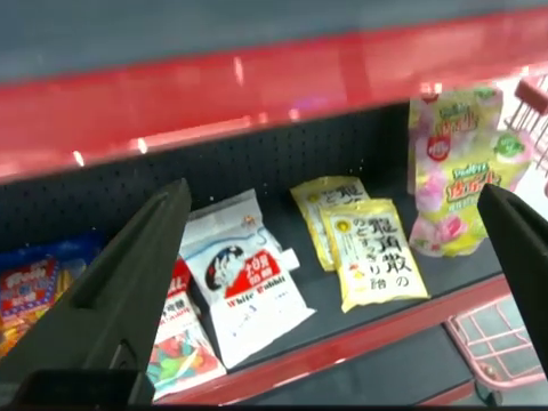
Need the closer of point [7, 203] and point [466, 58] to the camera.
point [466, 58]

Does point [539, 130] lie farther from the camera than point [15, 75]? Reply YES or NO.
YES

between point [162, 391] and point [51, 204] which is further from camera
point [51, 204]

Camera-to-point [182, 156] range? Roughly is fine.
58 centimetres

